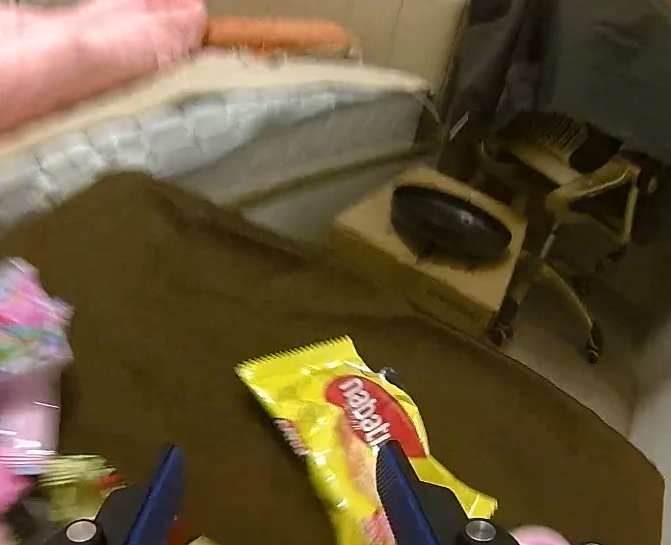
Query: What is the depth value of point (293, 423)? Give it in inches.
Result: 6.8 in
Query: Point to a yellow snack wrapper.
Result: (332, 427)
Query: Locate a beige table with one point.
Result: I can't answer that: there isn't a beige table in the photo.
